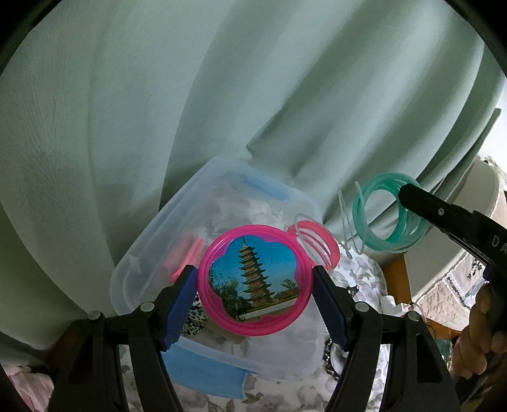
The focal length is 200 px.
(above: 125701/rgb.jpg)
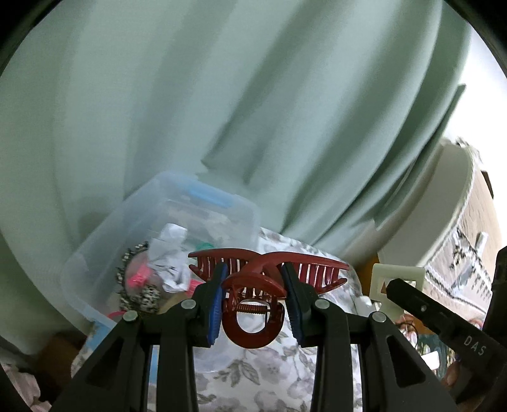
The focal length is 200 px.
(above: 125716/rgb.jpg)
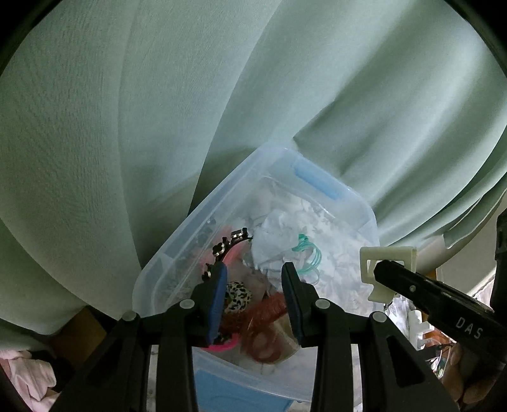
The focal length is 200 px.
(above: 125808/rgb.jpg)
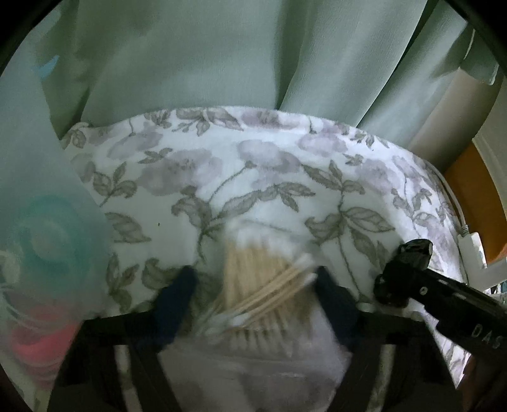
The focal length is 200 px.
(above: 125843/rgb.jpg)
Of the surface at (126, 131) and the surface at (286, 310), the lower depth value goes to the surface at (286, 310).
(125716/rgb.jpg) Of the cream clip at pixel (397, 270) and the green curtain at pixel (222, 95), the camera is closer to the cream clip.
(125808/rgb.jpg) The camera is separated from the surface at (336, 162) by 40.7 cm.
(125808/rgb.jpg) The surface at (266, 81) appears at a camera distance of 27.1 cm.
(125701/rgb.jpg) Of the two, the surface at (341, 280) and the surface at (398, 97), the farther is the surface at (341, 280).
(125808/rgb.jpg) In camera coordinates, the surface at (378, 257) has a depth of 13.8 cm.
